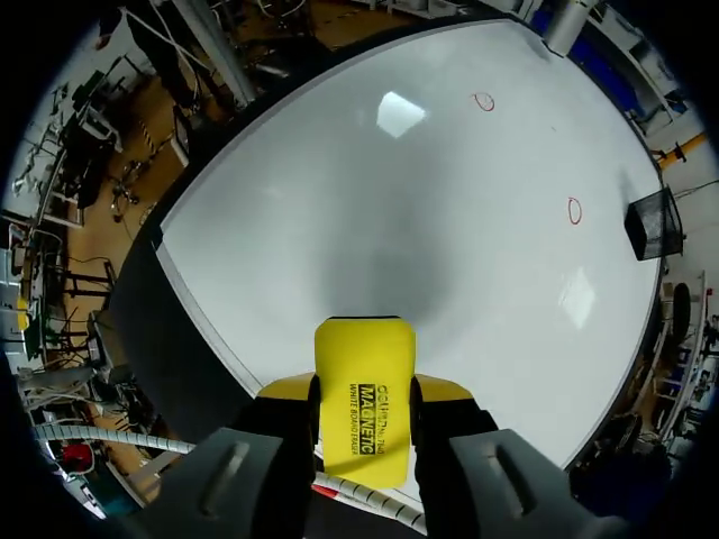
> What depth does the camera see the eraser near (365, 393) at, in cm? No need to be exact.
9cm
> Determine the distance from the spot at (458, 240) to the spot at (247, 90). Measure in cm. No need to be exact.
103cm
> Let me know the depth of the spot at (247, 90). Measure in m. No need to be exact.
0.65m
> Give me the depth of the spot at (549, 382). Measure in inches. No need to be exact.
6in
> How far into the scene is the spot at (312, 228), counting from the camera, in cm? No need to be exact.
18cm
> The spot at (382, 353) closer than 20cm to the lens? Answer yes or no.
yes
